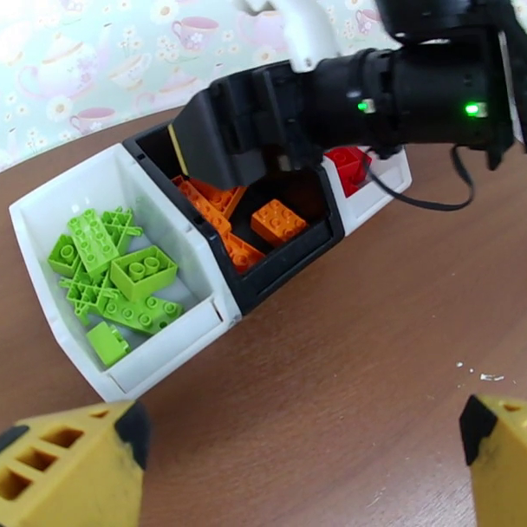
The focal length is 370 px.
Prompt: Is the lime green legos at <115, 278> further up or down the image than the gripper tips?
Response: The lime green legos at <115, 278> is further up in the image.

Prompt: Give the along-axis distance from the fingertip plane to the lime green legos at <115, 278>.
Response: Looks like 0.163 m.

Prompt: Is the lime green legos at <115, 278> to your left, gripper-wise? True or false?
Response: True.

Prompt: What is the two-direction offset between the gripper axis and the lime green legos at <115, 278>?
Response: Go 0.142 m left and 0.052 m down.

